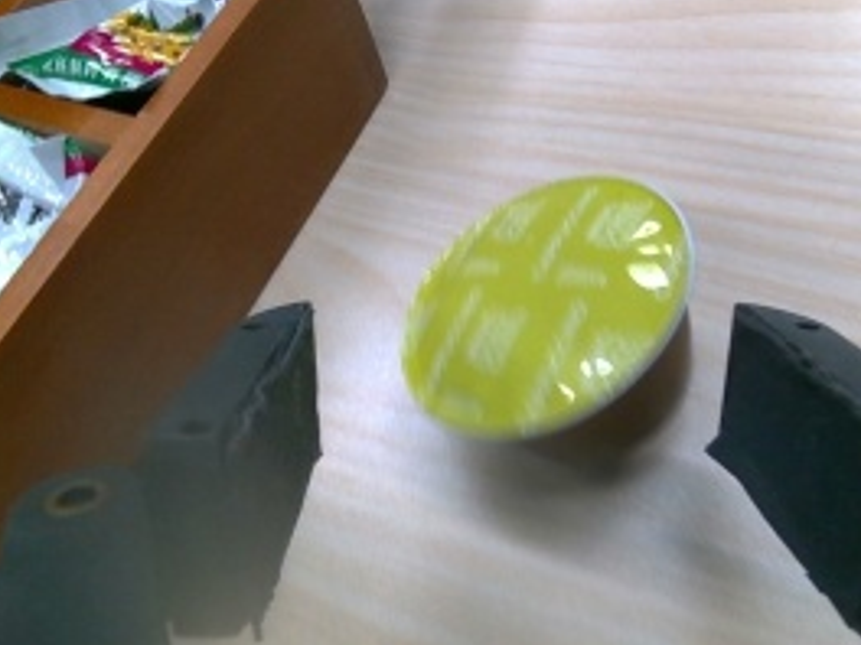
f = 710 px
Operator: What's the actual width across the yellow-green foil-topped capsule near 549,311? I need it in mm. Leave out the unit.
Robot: 58
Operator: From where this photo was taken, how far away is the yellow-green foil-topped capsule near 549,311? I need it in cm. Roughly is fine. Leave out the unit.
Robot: 12
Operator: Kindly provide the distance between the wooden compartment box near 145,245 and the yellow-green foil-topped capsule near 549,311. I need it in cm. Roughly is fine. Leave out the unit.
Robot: 8
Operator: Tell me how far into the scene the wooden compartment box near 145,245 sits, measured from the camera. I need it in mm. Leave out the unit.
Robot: 136
